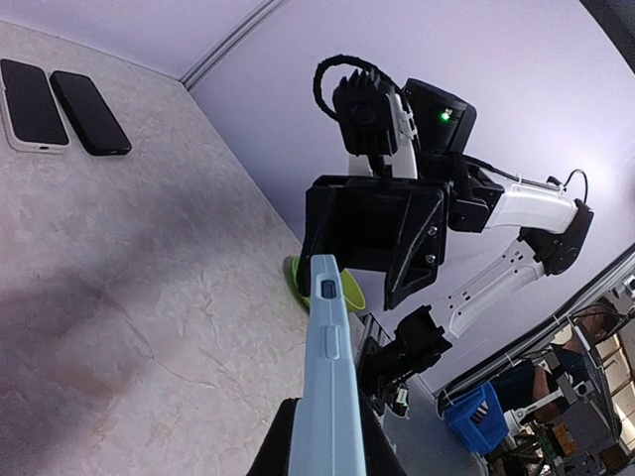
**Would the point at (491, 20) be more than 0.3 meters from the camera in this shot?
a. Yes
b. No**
a. Yes

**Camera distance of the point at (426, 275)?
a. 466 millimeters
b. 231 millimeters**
b. 231 millimeters

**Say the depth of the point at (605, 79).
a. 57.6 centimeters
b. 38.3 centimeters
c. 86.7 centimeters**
a. 57.6 centimeters

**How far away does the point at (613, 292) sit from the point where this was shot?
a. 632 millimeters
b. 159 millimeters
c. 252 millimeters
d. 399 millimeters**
a. 632 millimeters

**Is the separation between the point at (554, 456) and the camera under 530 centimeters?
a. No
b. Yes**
b. Yes

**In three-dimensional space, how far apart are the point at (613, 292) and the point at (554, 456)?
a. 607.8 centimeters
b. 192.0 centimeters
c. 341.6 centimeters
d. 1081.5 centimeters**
c. 341.6 centimeters

